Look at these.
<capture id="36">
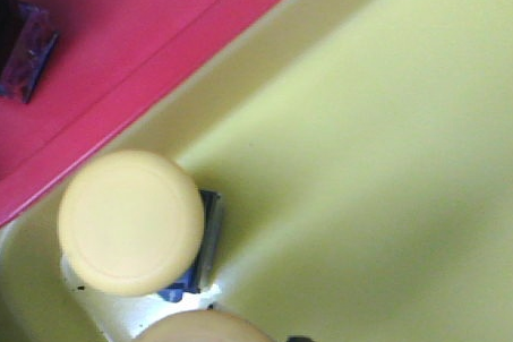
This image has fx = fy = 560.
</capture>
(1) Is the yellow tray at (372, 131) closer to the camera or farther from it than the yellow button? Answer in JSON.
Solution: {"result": "farther"}
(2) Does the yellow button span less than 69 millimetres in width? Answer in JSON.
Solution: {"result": true}
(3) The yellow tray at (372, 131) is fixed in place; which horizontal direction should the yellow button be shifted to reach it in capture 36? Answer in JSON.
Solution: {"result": "right"}
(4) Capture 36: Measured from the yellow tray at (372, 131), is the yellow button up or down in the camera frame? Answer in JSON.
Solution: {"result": "down"}
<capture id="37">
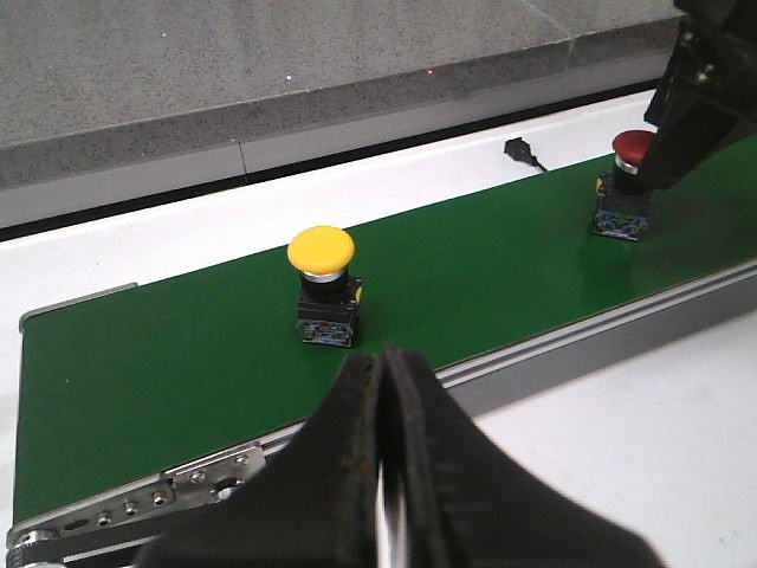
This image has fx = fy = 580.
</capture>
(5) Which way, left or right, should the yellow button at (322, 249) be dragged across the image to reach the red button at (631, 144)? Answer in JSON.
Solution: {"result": "right"}
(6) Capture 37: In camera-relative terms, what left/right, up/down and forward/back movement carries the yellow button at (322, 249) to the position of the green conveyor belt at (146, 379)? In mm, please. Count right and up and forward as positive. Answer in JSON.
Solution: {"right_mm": -112, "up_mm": -79, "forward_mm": 43}
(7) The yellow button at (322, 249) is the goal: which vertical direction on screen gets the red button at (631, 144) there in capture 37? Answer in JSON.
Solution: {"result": "down"}
